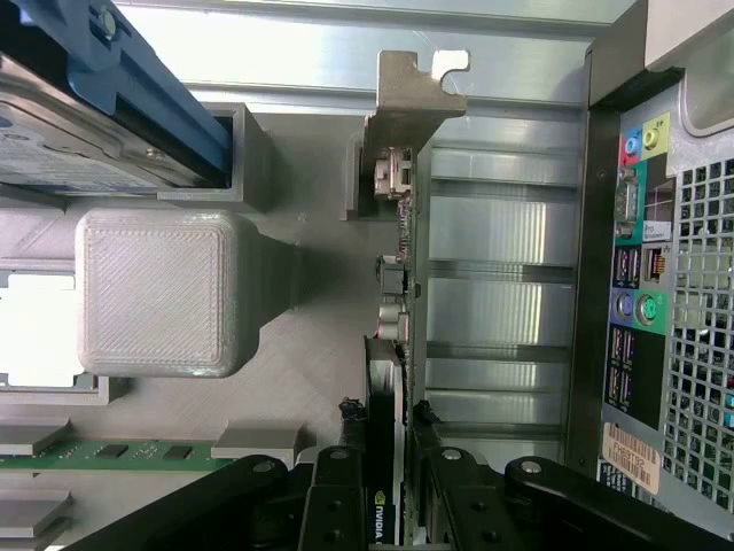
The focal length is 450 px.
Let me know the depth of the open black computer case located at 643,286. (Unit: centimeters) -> approx. 18 cm
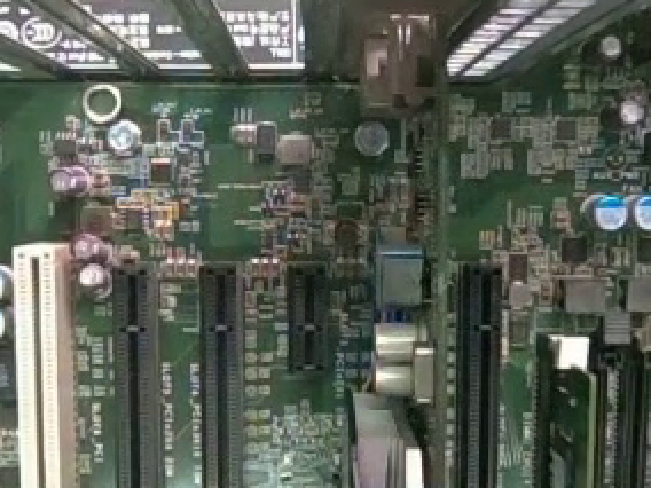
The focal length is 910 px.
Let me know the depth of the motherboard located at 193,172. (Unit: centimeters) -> approx. 22 cm
